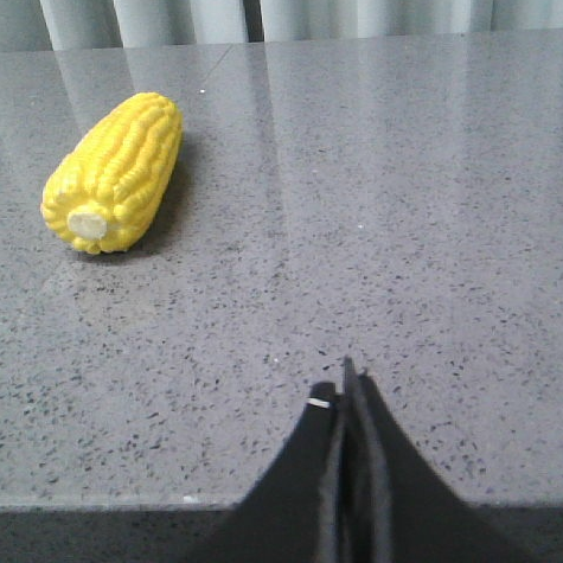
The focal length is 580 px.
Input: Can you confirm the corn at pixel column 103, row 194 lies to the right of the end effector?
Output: no
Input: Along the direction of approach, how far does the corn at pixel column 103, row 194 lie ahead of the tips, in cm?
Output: 16.3
